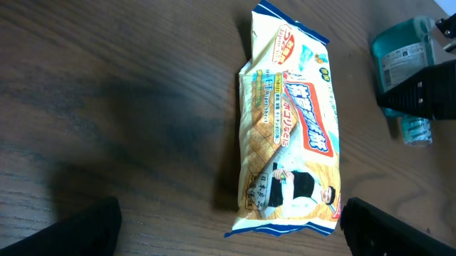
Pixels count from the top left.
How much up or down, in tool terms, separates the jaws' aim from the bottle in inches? up: 1.2
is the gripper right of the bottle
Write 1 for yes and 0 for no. 0
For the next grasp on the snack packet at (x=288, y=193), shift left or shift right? right
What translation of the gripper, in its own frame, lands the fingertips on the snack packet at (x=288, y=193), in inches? right: 1.7 / down: 1.7 / forward: 2.3
